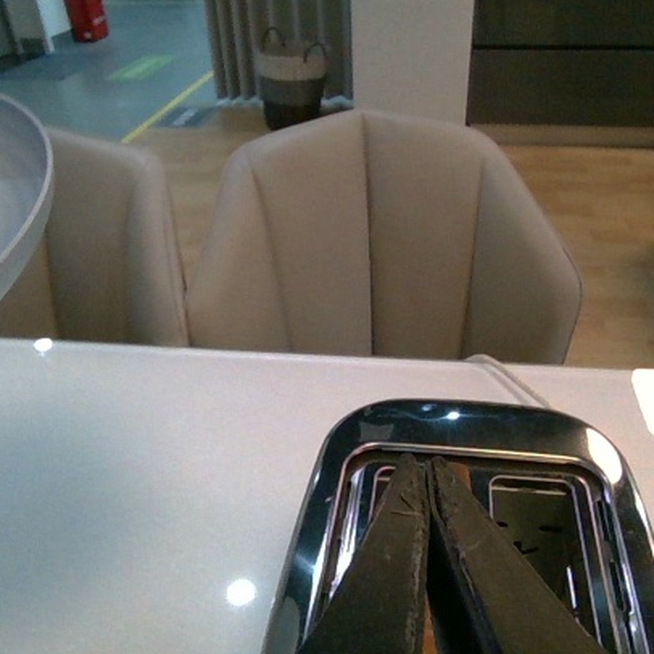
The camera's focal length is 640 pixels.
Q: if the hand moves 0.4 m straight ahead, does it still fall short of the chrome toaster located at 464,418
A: Nope
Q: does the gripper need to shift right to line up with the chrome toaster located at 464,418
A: Yep
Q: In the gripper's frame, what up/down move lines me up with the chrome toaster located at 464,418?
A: Down by 0.128 m
